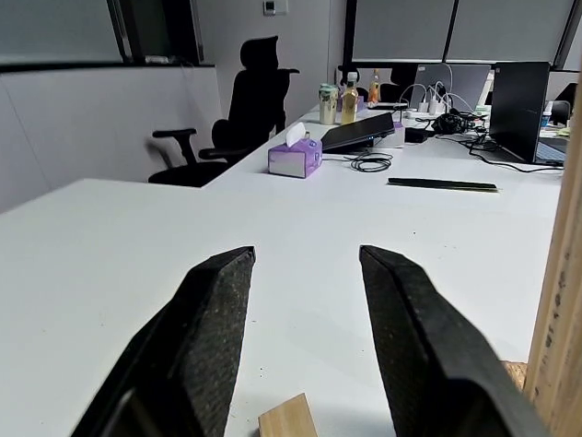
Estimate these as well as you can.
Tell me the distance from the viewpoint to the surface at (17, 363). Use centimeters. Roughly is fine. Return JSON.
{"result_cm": 22}
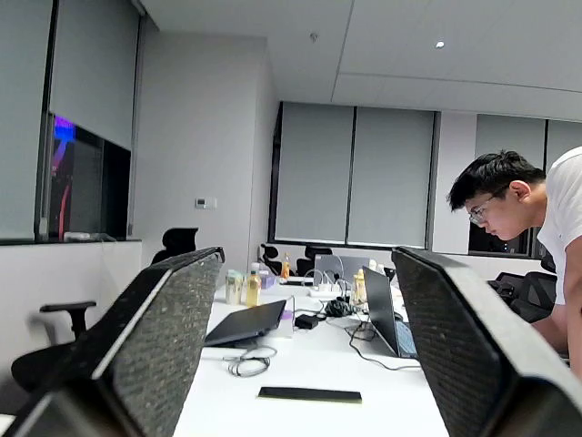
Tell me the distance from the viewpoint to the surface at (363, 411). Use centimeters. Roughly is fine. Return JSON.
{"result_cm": 54}
